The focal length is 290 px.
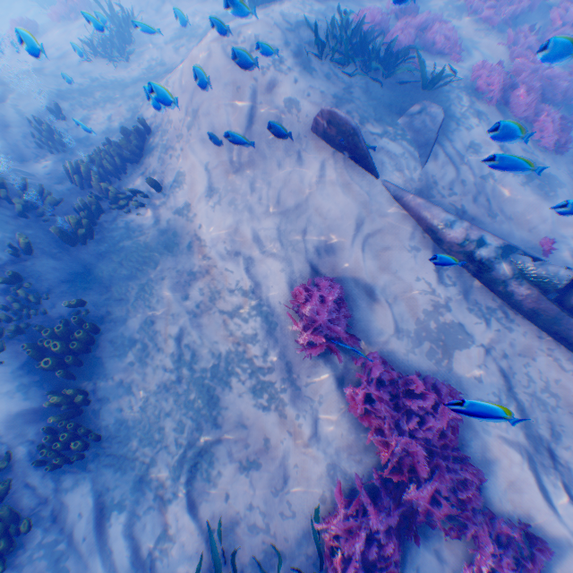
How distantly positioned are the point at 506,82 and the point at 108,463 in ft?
43.1

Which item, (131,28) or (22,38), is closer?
(22,38)

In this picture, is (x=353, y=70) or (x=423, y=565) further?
(x=353, y=70)

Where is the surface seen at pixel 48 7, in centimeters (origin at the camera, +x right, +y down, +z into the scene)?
(-1728, -2027, 2083)

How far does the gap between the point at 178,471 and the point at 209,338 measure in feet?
8.05

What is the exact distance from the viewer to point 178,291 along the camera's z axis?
249 inches

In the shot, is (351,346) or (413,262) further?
(413,262)

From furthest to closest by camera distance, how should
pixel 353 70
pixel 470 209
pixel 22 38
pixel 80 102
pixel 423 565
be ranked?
1. pixel 80 102
2. pixel 353 70
3. pixel 470 209
4. pixel 423 565
5. pixel 22 38

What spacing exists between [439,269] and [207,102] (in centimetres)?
681

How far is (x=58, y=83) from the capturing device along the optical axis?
10.7 meters

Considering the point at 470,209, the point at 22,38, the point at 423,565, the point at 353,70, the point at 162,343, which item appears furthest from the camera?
the point at 353,70

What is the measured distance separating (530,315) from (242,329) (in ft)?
19.0

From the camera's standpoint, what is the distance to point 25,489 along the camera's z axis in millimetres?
5168

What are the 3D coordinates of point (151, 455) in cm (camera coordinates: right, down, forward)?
(-256, 321, 545)

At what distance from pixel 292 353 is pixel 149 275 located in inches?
148

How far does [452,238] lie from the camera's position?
19.6ft

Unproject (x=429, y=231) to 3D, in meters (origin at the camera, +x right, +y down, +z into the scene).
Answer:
(3.11, -1.20, 6.23)

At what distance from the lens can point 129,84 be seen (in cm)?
1103

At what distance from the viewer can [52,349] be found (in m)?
6.05

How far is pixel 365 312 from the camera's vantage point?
5.85 metres

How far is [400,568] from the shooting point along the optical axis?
448cm

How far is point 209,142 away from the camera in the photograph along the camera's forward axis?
7.24 metres

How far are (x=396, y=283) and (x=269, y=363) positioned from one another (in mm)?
3096
